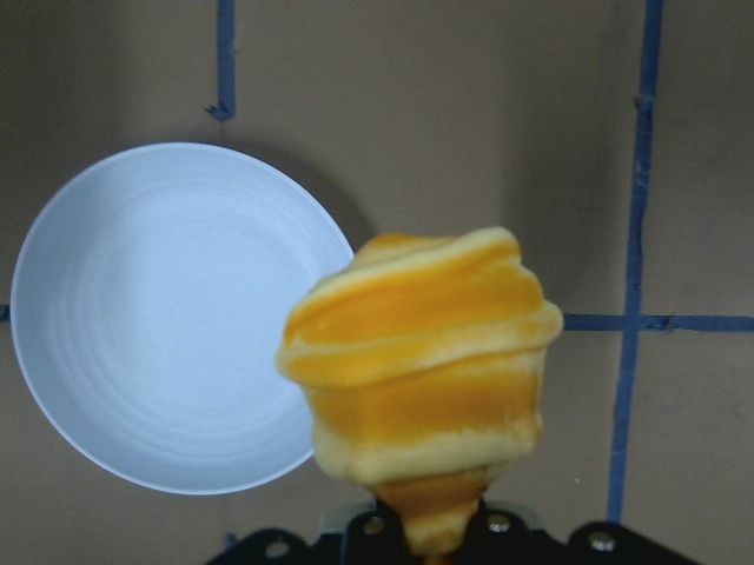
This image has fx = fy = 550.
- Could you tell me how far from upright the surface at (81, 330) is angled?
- 56 deg.
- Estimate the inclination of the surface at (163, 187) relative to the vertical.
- 58 deg.
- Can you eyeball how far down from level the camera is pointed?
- 81 deg.
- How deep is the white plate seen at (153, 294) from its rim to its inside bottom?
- 2.7 centimeters.
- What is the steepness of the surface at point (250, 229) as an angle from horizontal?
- 6 deg.
